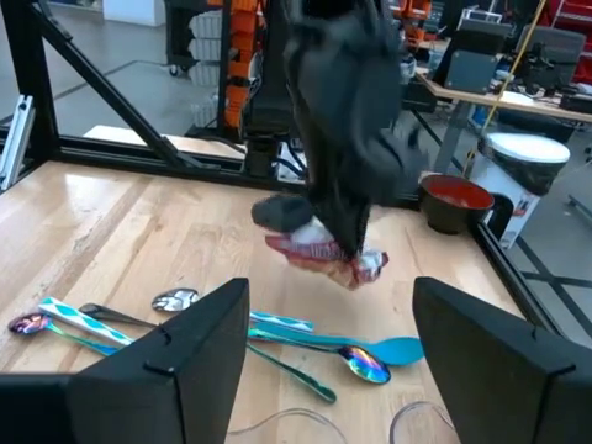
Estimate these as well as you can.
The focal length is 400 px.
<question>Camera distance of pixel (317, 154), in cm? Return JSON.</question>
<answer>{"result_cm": 34.9}</answer>
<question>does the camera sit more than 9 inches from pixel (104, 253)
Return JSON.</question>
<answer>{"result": true}</answer>
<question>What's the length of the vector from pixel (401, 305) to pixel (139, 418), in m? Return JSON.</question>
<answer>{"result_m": 0.472}</answer>
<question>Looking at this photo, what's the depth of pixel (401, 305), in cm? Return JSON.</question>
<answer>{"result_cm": 48.9}</answer>
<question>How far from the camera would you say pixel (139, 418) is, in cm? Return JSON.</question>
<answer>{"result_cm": 4.7}</answer>
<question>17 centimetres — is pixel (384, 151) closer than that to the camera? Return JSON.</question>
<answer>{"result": false}</answer>
